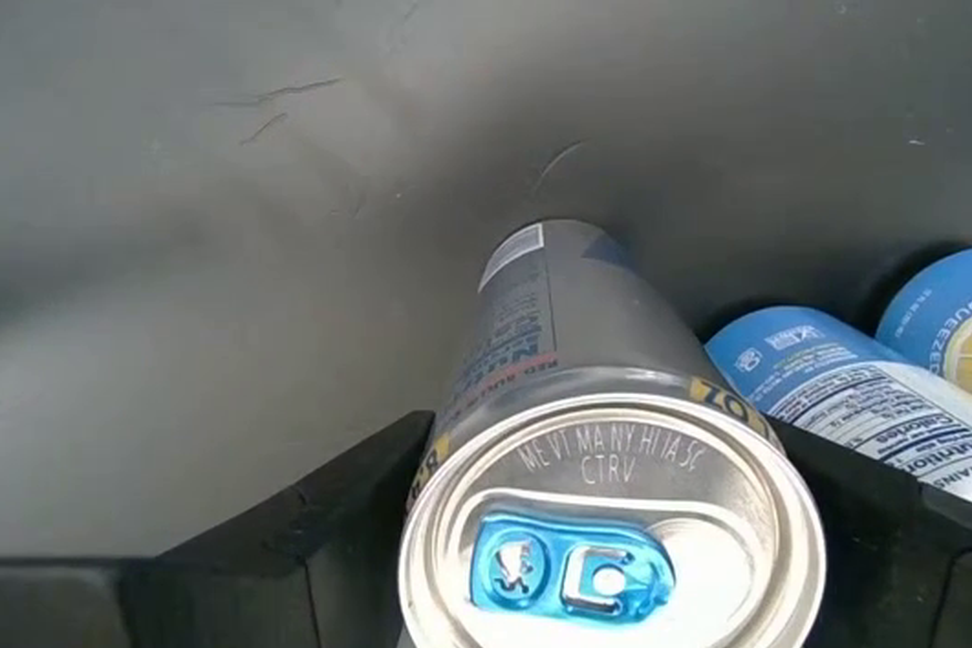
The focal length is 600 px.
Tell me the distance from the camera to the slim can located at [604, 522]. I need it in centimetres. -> 6.9
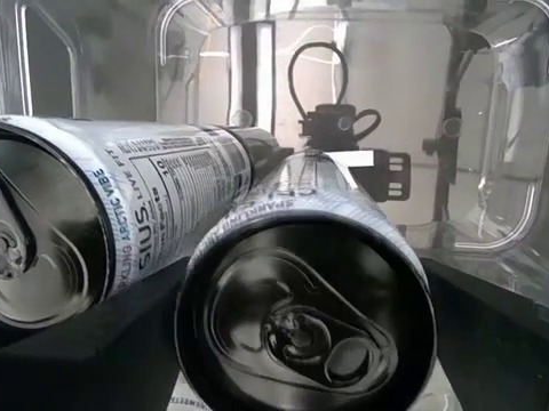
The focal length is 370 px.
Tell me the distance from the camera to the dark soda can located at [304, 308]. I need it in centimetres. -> 7.5
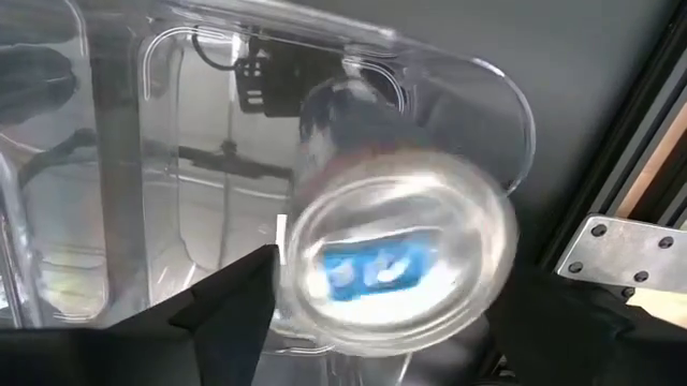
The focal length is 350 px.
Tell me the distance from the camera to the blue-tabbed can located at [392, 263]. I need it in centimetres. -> 9.1
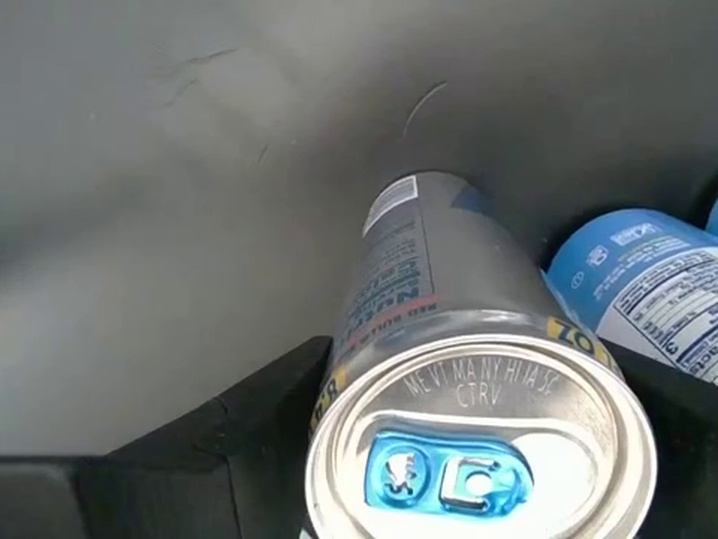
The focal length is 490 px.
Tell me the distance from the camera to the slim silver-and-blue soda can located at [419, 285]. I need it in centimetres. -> 8.0
